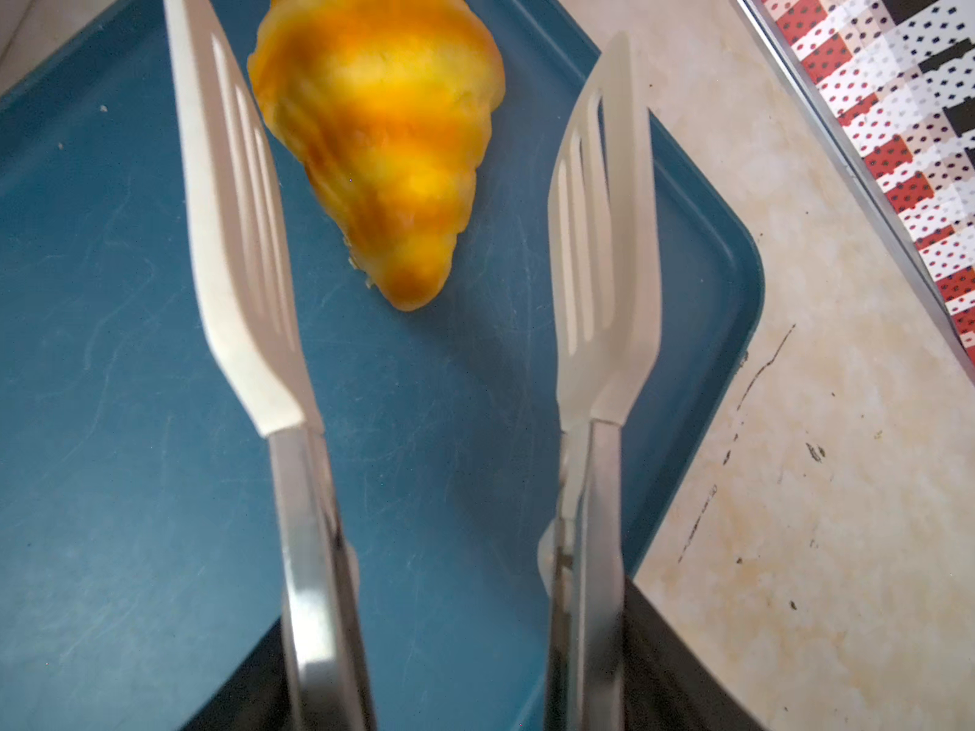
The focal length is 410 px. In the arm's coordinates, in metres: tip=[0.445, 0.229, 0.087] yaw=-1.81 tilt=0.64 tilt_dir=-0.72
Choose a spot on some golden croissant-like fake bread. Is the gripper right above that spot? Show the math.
Golden croissant-like fake bread: pixel (375, 77)
Where the gripper would land: (401, 515)
Error right in the image ≈ -0.018 m
Error up in the image ≈ 0.126 m
Image right, in the arm's axes = (cos(yaw), sin(yaw)) = (cos(-1.81), sin(-1.81)) = (-0.237, -0.972)
Image up, in the arm's axes = (-sin(yaw), cos(yaw)) = (0.972, -0.237)
Move = error right * image right + error up * image up = -0.018 * (-0.237, -0.972) + 0.126 * (0.972, -0.237) = (0.127, -0.012) m
Goal = tip + move = (0.445, 0.229) + (0.127, -0.012) = (0.572, 0.217) m
Distance to move = sqrt(0.127^2 + (-0.012)^2) = 0.128 m
Lined up (within 0.02 m)? 0.128 >= 0.02, so no
